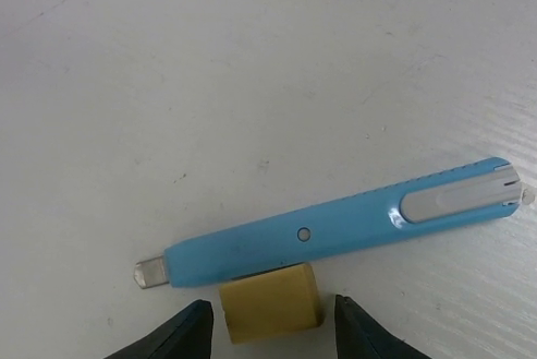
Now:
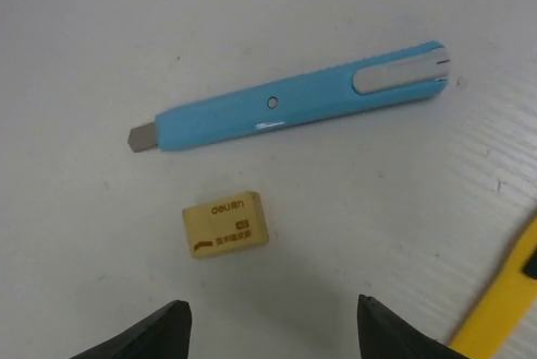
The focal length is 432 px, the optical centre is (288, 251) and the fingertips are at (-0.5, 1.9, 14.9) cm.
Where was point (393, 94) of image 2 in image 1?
[452, 221]
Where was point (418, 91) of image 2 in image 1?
[483, 216]
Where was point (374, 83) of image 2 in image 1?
[427, 210]
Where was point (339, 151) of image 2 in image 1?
[386, 284]
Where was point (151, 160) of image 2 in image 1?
[162, 296]
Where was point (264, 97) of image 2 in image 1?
[293, 227]
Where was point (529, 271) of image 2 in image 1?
out of view
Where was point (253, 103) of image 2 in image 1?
[281, 234]
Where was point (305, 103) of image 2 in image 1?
[344, 234]
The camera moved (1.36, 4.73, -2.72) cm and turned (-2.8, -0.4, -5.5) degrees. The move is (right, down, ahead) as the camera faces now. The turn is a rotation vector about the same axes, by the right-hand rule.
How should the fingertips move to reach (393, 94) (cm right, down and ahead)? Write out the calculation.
Same point in image 1: (452, 221)
Lens distortion: small
Corrected for the turn = (452, 221) rotated by (2.8, 0.4, 5.5) degrees = (459, 216)
Shift in y = 216 − 94 = 122 px
Pixels from centre = 216 − 251 = -35 px
Depth = (focal length × move down − pixels from centre × move ahead) / shift = (432 × 4.73 − (-35) × (-2.72)) / 122 = (2043.36 − 95.2) / 122 = 1948.16 / 122 = 16.0 cm
Right of the camera = (x − centre x) × depth / focal length = (393 − 288) × 16.0 / 432 = 3.9 cm
Down from the camera = (y − centre y) × depth / focal length = (94 − 251) × 16.0 / 432 = -5.8 cm
Offset = (right, down, depth) − fingertips = (3.9, -5.8, 16.0) − (-0.5, 1.9, 14.9) = (4.4, -7.7, 1.1) cm
Between the fingers? no
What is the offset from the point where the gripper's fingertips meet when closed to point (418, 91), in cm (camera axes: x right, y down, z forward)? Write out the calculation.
Same point in image 1: (483, 216)
Lens distortion: small
Corrected for the turn = (483, 216) rotated by (2.8, 0.4, 5.5) degrees = (491, 214)
Shift in y = 214 − 91 = 123 px
Pixels from centre = 214 − 251 = -37 px
Depth = (focal length × move down − pixels from centre × move ahead) / shift = (432 × 4.73 − (-37) × (-2.72)) / 123 = (2043.36 − 100.64) / 123 = 1942.72 / 123 = 15.8 cm
Right of the camera = (x − centre x) × depth / focal length = (418 − 288) × 15.8 / 432 = 4.8 cm
Down from the camera = (y − centre y) × depth / focal length = (91 − 251) × 15.8 / 432 = -5.9 cm
Offset = (right, down, depth) − fingertips = (4.8, -5.9, 15.8) − (-0.5, 1.9, 14.9) = (5.3, -7.8, 0.9) cm
Between the fingers? no
